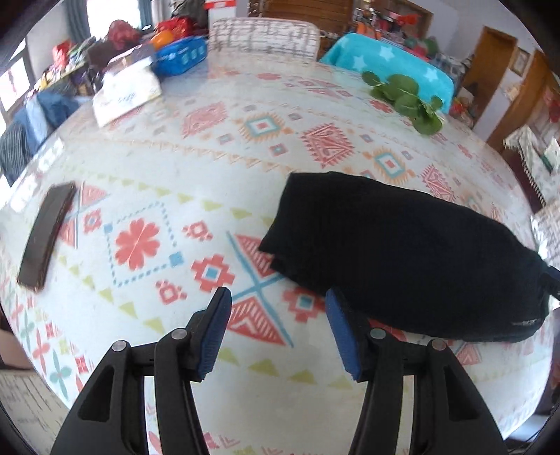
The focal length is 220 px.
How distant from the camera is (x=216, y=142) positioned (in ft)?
0.812

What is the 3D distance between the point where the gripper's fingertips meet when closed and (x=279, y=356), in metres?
0.058

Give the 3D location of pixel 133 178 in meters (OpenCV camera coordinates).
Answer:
(-0.176, -0.070, 0.212)

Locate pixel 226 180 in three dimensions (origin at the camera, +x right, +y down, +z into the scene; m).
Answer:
(-0.055, -0.058, 0.218)

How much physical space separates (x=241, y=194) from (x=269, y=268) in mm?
82

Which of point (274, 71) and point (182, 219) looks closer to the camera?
point (182, 219)

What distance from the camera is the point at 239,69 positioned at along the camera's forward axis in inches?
15.57

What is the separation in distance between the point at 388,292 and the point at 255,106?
12.52 inches

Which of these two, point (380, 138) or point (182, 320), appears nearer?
point (182, 320)

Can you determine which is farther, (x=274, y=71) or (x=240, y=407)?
(x=274, y=71)

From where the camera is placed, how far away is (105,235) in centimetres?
17.5

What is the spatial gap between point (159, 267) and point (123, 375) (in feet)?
0.438

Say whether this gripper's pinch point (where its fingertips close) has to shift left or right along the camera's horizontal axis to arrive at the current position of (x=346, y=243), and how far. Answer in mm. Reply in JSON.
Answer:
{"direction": "right", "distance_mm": 57}

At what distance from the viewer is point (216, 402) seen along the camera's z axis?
0.121m

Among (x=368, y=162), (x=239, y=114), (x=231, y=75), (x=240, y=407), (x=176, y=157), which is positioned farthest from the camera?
(x=231, y=75)

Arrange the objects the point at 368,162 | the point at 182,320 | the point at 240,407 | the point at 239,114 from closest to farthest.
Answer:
1. the point at 240,407
2. the point at 182,320
3. the point at 368,162
4. the point at 239,114

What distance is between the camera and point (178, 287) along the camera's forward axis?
162 millimetres

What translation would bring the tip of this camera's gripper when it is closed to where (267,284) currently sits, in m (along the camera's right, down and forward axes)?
(-0.009, 0.005, 0.041)

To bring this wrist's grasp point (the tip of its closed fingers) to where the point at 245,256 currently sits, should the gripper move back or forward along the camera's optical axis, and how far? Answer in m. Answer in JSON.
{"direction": "forward", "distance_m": 0.050}

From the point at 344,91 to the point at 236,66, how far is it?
272 mm

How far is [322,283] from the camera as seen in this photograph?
0.534ft

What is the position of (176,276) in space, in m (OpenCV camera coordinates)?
(-0.086, 0.035, 0.166)

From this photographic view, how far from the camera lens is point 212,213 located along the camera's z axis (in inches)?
7.80

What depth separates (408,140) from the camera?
30.7 cm

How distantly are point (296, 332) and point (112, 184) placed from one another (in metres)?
0.269

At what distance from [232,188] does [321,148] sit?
12.8 cm

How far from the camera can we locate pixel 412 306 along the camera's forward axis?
0.156 meters
